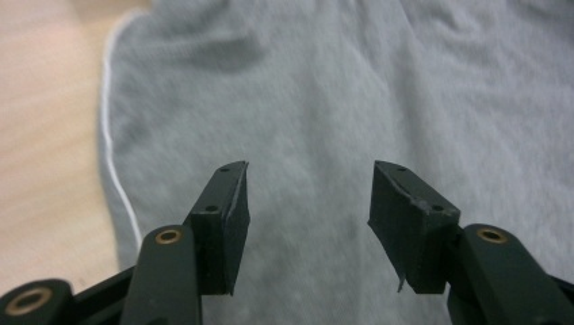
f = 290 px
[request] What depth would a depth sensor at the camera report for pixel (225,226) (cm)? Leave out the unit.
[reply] 7.3
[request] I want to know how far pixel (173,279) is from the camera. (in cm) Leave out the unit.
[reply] 5.4
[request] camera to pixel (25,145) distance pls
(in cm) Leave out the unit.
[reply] 13.8
